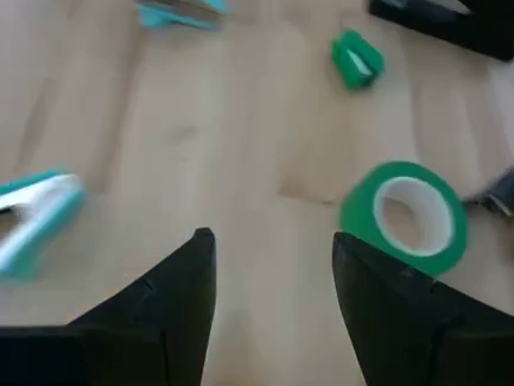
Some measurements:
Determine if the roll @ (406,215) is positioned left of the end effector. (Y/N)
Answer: N
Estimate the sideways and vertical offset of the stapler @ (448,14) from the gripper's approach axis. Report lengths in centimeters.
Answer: It's 15.4 centimeters to the right and 7.7 centimeters up in the gripper's frame.
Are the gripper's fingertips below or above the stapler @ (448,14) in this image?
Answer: The gripper's fingertips appear below the stapler @ (448,14) in the image.
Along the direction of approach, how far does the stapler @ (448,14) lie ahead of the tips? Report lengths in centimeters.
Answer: Roughly 23.5 centimeters ahead of the tips.
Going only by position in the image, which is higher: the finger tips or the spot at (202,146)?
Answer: In the image, the spot at (202,146) appears higher than the finger tips.
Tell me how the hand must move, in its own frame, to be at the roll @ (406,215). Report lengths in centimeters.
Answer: The fingertips will meet the roll @ (406,215) after a gripper-frame move of 10.1 centimeters to the right, 5.3 centimeters down and 13.8 centimeters forward.
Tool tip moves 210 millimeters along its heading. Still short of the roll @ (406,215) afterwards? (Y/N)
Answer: N
